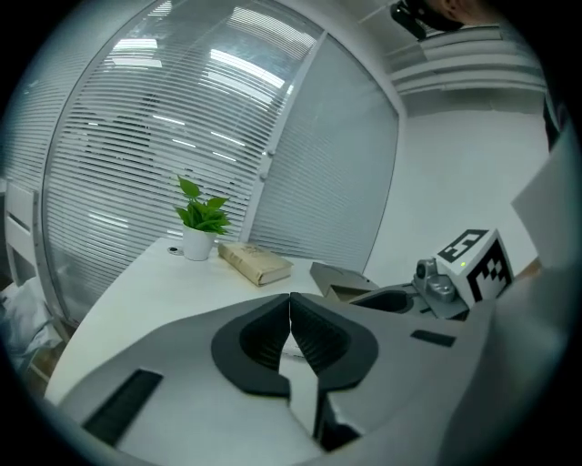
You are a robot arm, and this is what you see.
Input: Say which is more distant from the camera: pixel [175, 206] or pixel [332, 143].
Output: pixel [332, 143]
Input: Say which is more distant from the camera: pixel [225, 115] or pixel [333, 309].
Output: pixel [225, 115]
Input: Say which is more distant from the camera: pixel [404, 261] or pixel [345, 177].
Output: pixel [404, 261]
